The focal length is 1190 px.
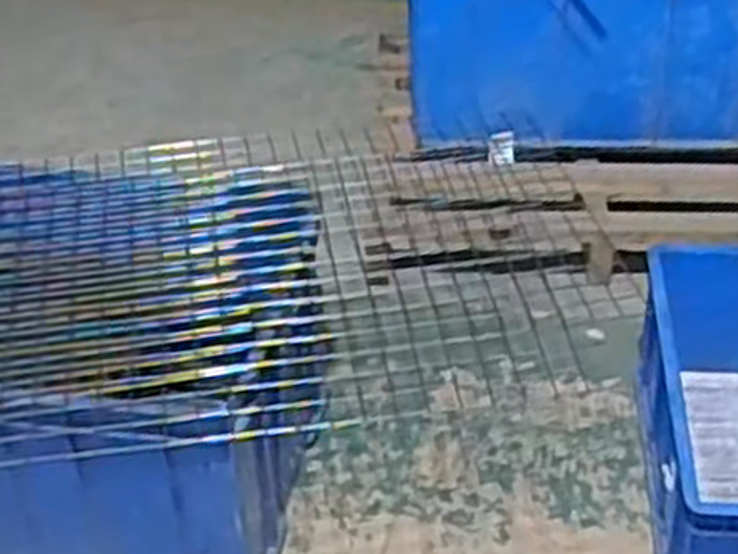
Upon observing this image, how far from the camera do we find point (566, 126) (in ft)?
6.858

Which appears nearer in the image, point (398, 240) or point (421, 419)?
point (398, 240)

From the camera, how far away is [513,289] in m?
1.808

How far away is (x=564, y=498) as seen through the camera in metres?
1.623

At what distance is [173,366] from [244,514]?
20.0 centimetres

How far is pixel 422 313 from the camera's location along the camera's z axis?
5.862ft

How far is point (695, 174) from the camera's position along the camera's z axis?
82.53 inches

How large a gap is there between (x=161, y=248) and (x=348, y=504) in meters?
0.430

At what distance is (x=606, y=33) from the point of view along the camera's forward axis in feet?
6.559

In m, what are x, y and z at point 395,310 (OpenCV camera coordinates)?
(0.040, 0.050, 1.770)

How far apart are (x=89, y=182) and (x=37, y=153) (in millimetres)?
738

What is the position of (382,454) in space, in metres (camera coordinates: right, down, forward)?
(0.020, 0.258, 1.710)

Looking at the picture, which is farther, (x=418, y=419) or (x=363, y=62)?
(x=363, y=62)

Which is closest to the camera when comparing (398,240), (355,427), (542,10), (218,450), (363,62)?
(218,450)

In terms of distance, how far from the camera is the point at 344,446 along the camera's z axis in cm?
172.7

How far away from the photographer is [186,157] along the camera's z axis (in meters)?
1.747

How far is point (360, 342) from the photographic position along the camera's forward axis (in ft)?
5.779

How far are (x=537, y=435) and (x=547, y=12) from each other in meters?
0.715

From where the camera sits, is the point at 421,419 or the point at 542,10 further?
the point at 542,10

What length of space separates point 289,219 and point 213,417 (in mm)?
387

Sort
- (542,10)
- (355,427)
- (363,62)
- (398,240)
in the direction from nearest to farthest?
1. (398,240)
2. (355,427)
3. (542,10)
4. (363,62)

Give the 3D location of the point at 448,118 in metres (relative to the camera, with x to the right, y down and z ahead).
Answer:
(0.137, -0.269, 2.068)

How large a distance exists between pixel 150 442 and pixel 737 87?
125.1 cm
